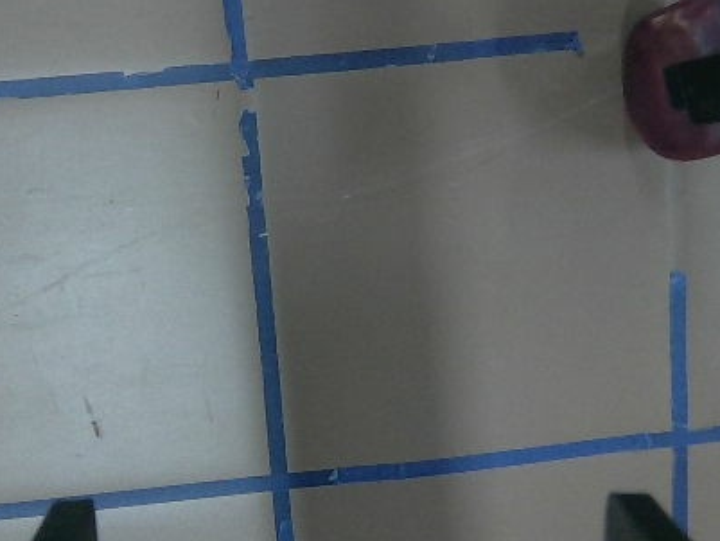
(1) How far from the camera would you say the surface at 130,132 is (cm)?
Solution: 44 cm
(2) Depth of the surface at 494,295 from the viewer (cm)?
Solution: 49 cm
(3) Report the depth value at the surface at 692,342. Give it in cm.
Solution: 51 cm
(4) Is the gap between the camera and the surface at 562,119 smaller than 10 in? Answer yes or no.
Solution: no
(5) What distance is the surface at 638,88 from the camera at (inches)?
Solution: 17 in
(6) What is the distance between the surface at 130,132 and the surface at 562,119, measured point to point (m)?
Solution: 0.24 m
